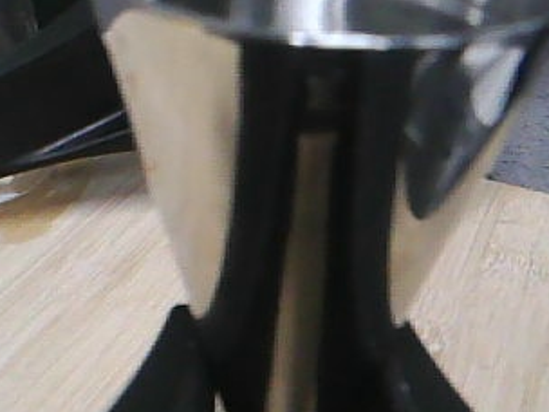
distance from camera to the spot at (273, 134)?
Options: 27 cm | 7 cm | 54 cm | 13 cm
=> 7 cm
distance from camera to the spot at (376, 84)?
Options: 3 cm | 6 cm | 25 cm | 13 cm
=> 6 cm
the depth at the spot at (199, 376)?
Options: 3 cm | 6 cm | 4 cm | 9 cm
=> 9 cm
